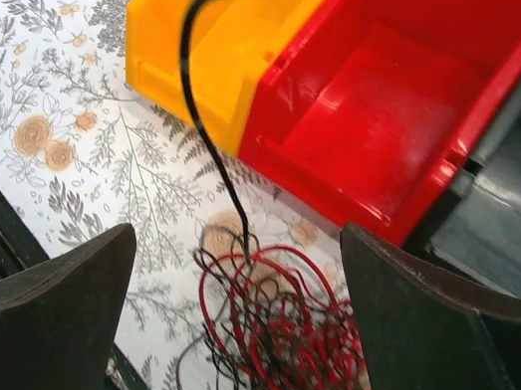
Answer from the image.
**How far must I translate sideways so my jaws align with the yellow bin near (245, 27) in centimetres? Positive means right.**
+0.5

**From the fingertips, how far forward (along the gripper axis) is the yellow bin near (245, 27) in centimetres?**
24.6

